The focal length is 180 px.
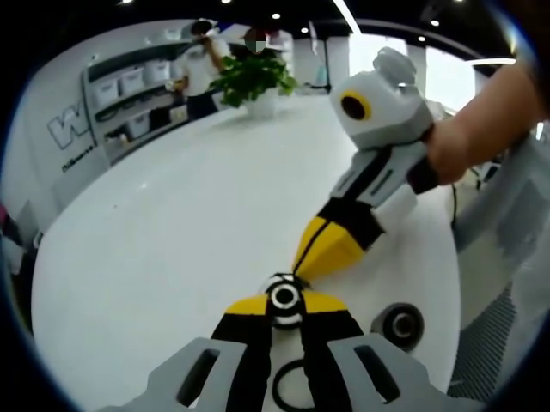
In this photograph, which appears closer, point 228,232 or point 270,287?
point 270,287

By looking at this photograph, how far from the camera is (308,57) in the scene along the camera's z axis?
11.514 feet

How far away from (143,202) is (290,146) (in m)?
0.334

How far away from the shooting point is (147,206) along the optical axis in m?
0.268

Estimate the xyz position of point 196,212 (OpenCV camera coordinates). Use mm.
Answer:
(-121, 2, 239)

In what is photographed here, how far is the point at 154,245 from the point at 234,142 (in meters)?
0.356

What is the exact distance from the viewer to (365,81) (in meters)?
0.097

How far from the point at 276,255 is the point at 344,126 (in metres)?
0.139

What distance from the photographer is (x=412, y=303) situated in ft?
0.374

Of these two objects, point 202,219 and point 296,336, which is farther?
point 202,219

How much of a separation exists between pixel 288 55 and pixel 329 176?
451.1 cm

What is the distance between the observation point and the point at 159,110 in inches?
60.76

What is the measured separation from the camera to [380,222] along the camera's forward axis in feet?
0.332

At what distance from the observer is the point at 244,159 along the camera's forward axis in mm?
363

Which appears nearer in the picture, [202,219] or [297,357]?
[297,357]

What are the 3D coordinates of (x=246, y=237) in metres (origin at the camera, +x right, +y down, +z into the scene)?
(-0.039, 0.029, 0.196)

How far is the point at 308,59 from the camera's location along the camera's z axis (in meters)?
3.535

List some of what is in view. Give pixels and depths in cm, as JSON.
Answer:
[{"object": "wheel", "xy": [284, 294], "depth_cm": 12.1}]
